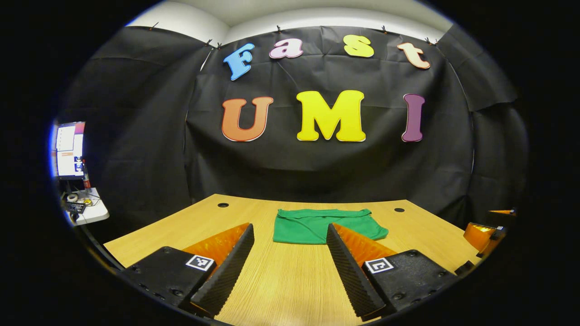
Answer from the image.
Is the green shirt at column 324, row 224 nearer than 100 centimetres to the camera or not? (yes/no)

yes

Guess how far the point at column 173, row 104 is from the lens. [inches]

The depth is 25.2 inches.

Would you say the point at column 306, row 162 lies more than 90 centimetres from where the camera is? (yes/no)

no

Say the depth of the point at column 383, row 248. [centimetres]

Depth: 7.3 centimetres.

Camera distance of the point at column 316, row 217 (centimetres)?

The camera is 49.1 centimetres from the point at column 316, row 217.

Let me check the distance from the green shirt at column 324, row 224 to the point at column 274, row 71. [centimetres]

I'd say 90.6 centimetres.

